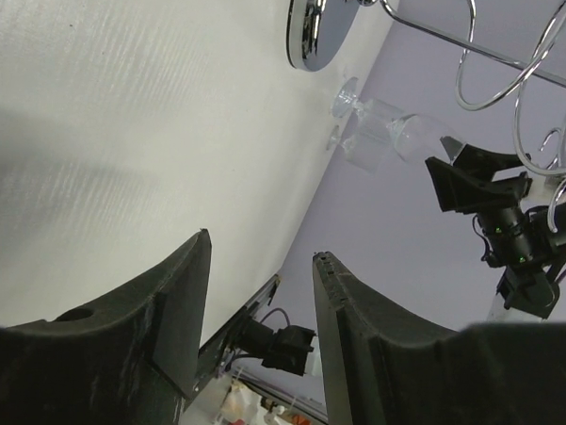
Operator: For this image, determine the depth of the surface at (530, 248).
Robot: 535 mm
Operator: I'd like the distance from the camera to the surface at (349, 14).
Robot: 342 mm
Operator: What depth does the camera see the surface at (288, 127) at?
Robot: 408 mm
Operator: Between the surface at (455, 129) and the surface at (530, 248), what's the distance?
Robot: 462 mm
Operator: What distance separates the surface at (119, 81) from the camera?
Robot: 137 mm
